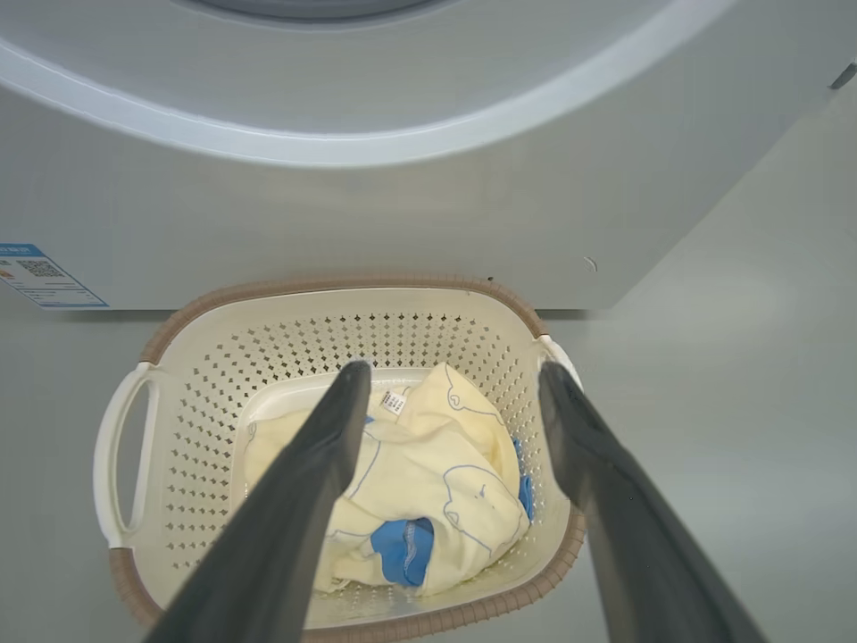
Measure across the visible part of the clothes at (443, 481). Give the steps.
Real size: about 16.0 cm
Edge pixels: (408, 588), (474, 388)
Size in the image = sqrt((474 - 408)^2 + (588 - 388)^2) = 211 px
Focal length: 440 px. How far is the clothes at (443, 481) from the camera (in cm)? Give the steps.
Distance = focal length * real size / size in the image = 440 * 16.0 / 211 = 33.4 cm
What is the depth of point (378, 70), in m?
0.23
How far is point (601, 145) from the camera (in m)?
0.27
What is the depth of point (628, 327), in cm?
51.1
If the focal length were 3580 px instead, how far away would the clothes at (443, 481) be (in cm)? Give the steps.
Distance = focal length * real size / size in the image = 3580 * 16.0 / 211 = 271.5 cm
